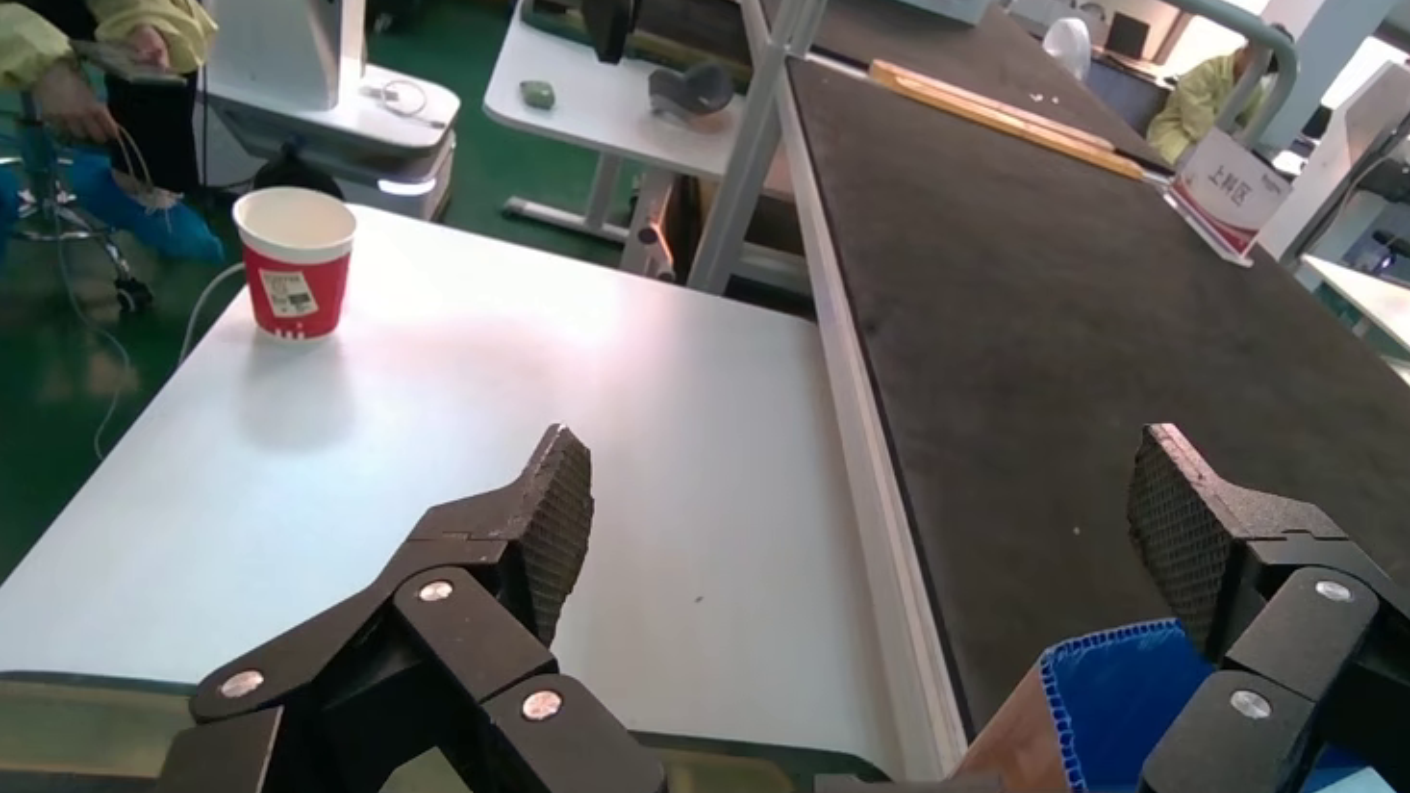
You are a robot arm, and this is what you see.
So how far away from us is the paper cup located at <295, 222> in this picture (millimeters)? 685 mm
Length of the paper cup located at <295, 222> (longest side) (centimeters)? 12.6 cm
